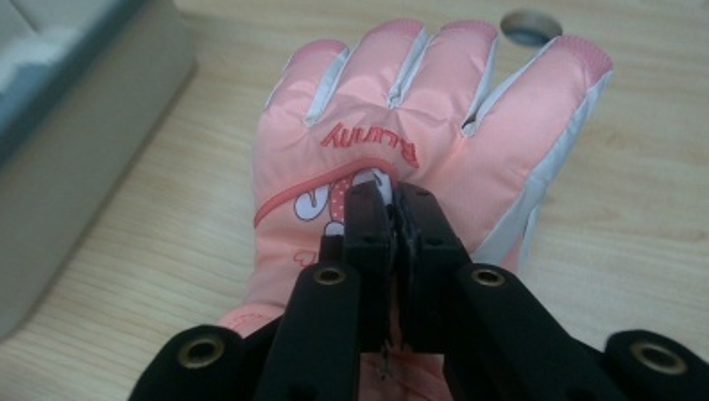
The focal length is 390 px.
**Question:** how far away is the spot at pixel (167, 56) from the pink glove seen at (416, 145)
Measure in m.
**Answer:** 0.227 m or so.

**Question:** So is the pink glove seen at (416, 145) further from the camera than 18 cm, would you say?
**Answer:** Nope.

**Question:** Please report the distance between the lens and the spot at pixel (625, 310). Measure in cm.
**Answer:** Approximately 20.8 cm.

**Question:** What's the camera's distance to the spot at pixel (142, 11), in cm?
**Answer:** Close to 23.1 cm.

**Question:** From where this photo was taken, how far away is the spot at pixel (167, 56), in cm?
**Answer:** Depth: 26.9 cm.

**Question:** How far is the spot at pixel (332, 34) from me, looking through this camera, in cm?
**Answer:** 32.8 cm, roughly.

